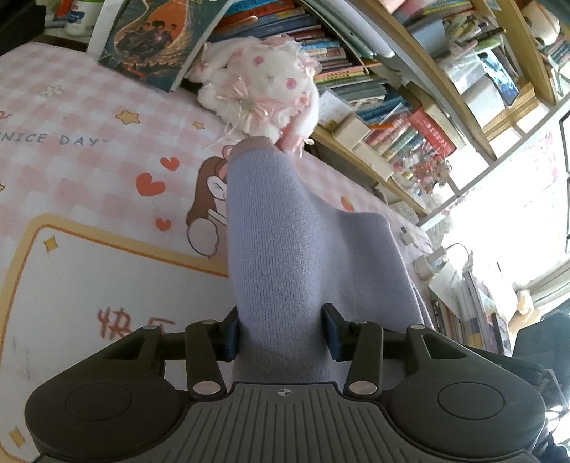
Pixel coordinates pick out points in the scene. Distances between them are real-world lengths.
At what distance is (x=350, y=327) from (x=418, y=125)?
2.141ft

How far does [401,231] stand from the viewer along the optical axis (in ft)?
1.987

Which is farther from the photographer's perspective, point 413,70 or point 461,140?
point 461,140

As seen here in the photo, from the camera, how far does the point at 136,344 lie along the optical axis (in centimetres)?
7.9

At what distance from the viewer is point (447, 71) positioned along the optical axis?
361 mm

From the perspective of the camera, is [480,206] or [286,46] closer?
[286,46]

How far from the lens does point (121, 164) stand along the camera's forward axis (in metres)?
0.237

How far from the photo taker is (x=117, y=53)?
11.11 inches

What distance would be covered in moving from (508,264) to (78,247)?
2.445m

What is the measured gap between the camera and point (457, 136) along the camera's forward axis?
0.581 meters

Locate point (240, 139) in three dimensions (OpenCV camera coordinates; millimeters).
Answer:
(-72, -169, 397)

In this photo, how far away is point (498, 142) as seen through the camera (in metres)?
0.542

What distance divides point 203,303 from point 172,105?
1.018 ft

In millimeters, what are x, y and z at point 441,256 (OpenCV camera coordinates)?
(345, 24, 520)

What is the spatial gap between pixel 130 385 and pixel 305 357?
78 mm

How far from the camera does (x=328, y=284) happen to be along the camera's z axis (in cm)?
15.3

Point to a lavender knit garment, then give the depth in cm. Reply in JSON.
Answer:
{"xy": [281, 249], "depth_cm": 13.4}

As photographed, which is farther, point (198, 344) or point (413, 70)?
point (413, 70)

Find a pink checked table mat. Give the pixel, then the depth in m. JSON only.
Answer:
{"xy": [89, 171], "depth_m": 0.206}
